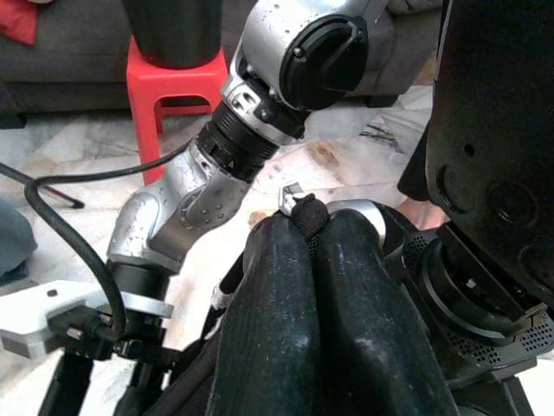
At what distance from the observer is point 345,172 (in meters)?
1.170

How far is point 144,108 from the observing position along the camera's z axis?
92.0cm

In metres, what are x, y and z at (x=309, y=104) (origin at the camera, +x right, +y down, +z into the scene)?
(0.020, -0.067, 0.237)

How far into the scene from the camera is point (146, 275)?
0.268 metres

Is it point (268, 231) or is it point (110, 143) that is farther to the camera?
point (110, 143)

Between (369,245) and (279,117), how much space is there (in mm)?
189

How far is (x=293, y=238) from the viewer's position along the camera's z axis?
79 mm

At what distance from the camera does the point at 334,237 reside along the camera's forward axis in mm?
80

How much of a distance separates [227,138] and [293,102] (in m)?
0.056

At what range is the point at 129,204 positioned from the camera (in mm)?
274

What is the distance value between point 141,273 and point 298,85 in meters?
0.178

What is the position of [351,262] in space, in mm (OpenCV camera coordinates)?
(14, 12, 69)

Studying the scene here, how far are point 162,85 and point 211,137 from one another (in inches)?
29.03

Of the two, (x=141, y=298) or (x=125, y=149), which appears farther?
(x=125, y=149)

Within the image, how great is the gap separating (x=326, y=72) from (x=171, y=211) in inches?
5.87

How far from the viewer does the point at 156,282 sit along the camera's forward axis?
273mm

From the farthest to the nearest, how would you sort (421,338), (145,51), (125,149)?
(125,149), (145,51), (421,338)

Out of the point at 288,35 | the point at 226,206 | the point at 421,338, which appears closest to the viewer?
the point at 421,338

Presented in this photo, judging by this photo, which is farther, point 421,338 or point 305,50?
point 305,50

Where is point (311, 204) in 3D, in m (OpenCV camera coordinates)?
(0.009, 0.000, 0.095)

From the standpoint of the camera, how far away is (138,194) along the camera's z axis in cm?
27.7

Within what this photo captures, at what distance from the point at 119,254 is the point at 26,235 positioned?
0.780m

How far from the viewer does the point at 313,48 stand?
211mm
